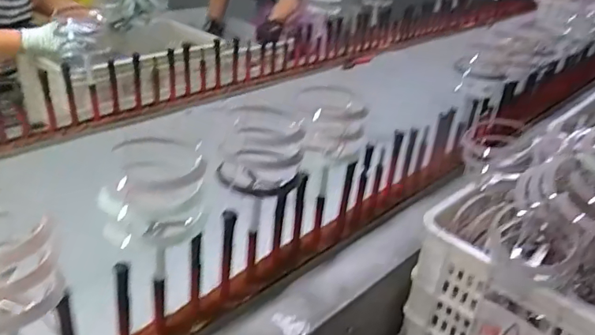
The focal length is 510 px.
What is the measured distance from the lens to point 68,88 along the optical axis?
3.940 feet

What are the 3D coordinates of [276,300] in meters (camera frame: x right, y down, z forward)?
(-0.031, 0.199, 0.768)

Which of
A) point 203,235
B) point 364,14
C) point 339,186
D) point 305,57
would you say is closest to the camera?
point 203,235

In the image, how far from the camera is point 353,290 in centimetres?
80.7

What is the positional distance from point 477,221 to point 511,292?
191 millimetres

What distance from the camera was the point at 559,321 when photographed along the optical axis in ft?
2.30

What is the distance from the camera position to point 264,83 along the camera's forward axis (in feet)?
5.19

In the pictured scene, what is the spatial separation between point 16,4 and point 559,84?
1920 millimetres

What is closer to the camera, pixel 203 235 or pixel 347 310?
pixel 203 235

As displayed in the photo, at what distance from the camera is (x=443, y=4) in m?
2.44

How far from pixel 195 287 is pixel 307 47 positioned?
4.060 ft

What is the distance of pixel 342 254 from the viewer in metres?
0.88

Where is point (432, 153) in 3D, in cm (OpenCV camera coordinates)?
(30.1, -3.1, 115.2)

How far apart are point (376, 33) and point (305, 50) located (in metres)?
0.46

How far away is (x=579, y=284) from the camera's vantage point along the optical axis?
81.8 centimetres

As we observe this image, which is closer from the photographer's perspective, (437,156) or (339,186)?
(339,186)

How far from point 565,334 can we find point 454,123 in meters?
0.58

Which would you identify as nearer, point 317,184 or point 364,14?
point 317,184

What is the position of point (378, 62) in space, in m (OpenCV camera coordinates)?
(0.318, -0.410, 2.018)

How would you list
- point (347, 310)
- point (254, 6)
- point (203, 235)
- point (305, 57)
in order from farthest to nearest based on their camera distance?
point (254, 6) > point (305, 57) > point (347, 310) > point (203, 235)

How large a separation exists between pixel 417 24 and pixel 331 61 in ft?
2.17

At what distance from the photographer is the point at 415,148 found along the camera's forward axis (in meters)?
1.06

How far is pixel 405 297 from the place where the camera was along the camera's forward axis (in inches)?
36.08
